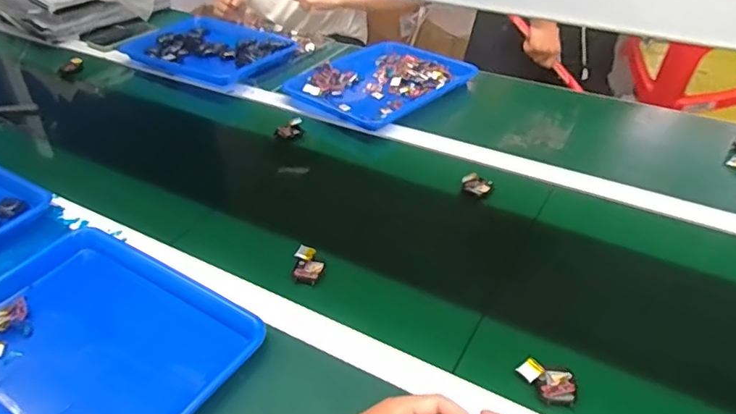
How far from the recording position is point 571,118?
0.97 meters

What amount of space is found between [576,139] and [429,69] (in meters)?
0.31

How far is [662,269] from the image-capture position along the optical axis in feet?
2.29

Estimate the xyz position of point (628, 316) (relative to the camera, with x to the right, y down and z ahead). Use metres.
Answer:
(0.342, 0.145, 0.724)

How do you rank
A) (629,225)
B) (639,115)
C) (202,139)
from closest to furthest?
(629,225), (639,115), (202,139)

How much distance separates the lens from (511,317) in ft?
2.59

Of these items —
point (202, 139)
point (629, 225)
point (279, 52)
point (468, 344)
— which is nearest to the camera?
point (468, 344)

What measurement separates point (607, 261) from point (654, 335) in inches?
4.39

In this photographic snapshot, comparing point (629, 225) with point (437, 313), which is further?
point (629, 225)

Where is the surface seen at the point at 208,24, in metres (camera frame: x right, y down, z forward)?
(-0.368, -0.417, 1.279)

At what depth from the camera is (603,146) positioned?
0.92 metres

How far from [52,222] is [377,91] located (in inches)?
23.20

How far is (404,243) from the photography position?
831 mm

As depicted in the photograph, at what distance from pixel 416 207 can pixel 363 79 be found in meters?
0.36

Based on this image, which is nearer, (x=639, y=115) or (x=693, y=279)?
(x=693, y=279)

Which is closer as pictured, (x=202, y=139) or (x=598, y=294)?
(x=598, y=294)

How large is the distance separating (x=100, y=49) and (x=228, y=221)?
2.512 feet

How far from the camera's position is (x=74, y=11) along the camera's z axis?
1233 millimetres

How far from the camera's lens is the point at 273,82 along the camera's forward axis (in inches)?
44.04

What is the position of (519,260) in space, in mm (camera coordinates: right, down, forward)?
(215, 77, 785)

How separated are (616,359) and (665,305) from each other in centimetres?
10.1

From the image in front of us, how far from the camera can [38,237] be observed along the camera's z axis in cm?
70.7

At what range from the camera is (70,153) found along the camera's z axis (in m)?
1.46
